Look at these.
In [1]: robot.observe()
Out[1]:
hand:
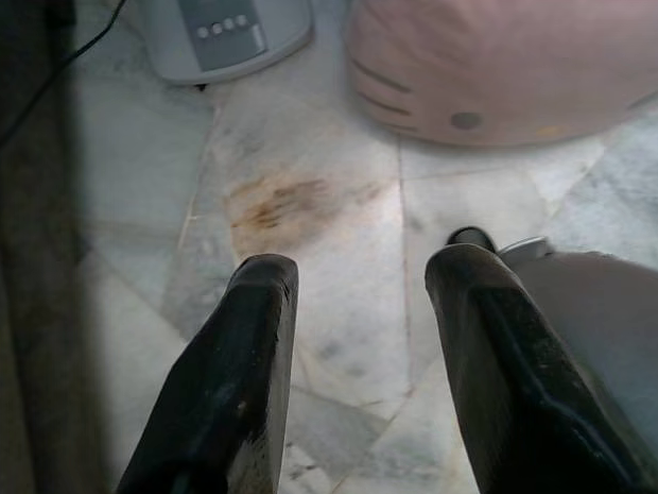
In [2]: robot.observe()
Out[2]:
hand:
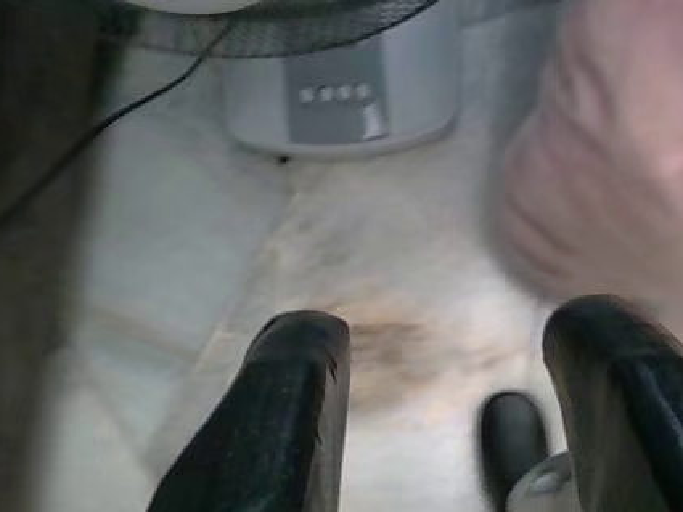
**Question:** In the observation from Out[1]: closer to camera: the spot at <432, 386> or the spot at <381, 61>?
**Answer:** spot at <381, 61>

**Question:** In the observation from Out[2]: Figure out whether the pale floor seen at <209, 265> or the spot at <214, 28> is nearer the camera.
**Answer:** spot at <214, 28>

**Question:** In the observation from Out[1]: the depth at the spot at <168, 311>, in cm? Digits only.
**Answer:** 66.7

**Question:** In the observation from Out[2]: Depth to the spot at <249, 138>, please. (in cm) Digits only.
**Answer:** 66.8

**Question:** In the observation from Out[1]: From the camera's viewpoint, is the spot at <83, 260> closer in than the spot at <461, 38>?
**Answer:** no

